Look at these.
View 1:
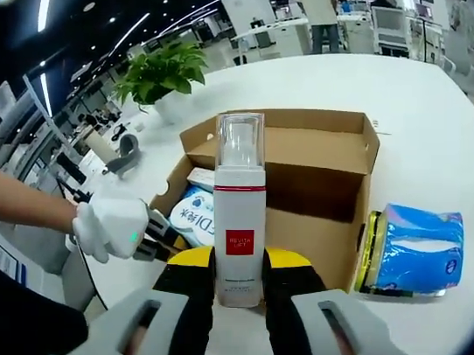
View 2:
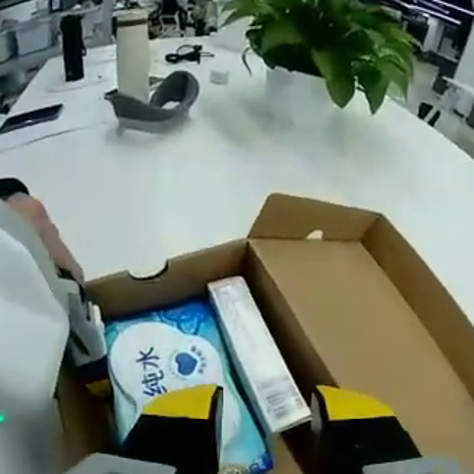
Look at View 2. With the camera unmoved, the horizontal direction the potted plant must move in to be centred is left.
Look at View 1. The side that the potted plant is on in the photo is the left.
